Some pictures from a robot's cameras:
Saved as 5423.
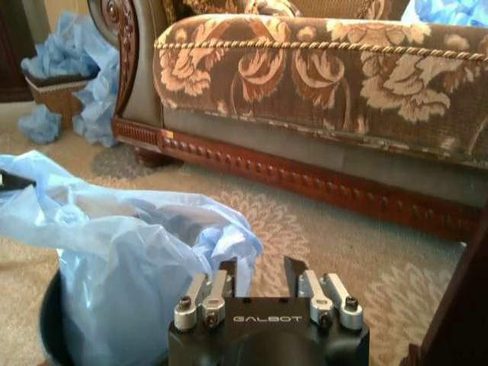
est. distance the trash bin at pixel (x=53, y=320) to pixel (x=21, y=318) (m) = 0.399
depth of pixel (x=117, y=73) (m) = 1.274
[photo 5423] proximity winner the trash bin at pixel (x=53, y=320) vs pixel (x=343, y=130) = trash bin at pixel (x=53, y=320)
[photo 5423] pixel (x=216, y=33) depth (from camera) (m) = 0.727
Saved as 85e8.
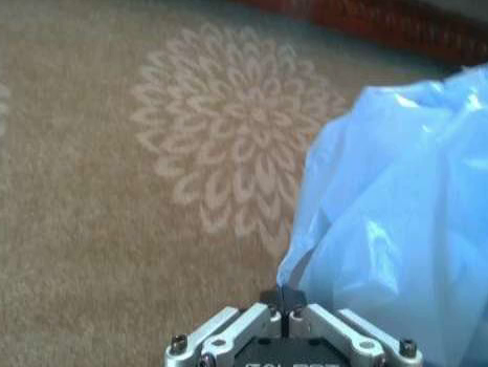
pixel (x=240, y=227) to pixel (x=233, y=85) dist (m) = 0.255
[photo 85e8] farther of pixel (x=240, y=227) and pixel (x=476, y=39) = pixel (x=476, y=39)
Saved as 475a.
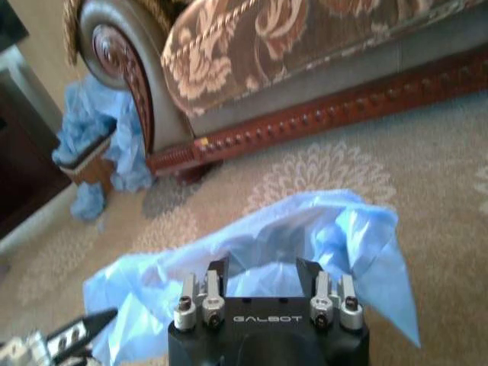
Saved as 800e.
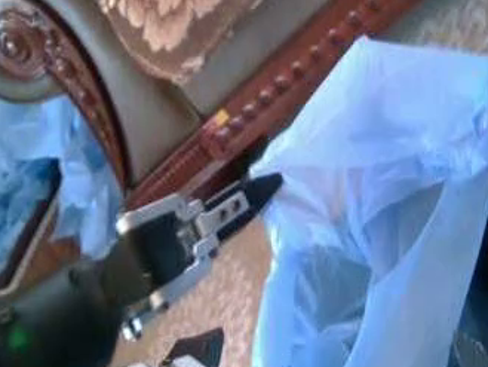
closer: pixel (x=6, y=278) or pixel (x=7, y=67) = pixel (x=7, y=67)
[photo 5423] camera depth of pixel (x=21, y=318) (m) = 0.570
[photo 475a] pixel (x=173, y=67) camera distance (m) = 0.729
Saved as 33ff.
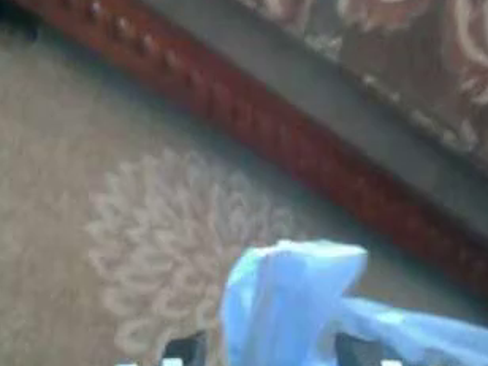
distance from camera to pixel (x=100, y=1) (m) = 0.755
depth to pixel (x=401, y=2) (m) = 0.681
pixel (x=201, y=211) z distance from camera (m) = 0.832
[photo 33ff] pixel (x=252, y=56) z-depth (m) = 0.800
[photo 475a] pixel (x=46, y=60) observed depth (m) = 1.813
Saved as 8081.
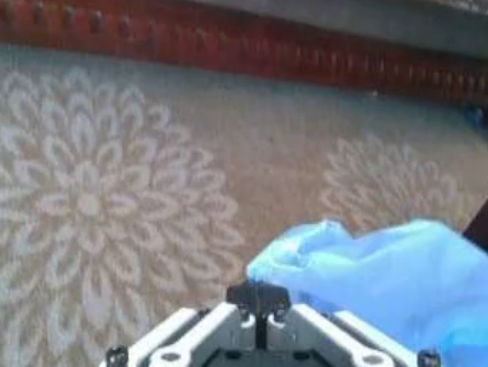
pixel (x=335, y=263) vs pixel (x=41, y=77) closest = pixel (x=335, y=263)
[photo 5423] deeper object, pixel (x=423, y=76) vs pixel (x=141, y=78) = pixel (x=141, y=78)
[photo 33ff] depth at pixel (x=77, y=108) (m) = 0.822
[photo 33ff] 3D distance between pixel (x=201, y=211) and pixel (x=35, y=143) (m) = 0.260
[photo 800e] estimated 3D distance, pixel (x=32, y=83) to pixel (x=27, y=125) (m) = 0.537
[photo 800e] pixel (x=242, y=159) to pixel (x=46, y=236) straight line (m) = 0.690
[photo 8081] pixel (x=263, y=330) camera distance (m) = 0.169
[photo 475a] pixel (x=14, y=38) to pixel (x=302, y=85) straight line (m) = 2.088
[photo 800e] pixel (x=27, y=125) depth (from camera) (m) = 1.449
